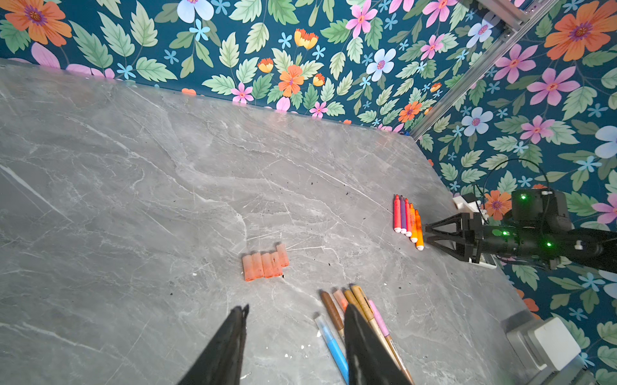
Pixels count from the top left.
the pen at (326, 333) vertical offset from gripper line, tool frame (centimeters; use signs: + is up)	-25
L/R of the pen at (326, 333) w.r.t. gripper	right
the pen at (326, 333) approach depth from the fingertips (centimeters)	15
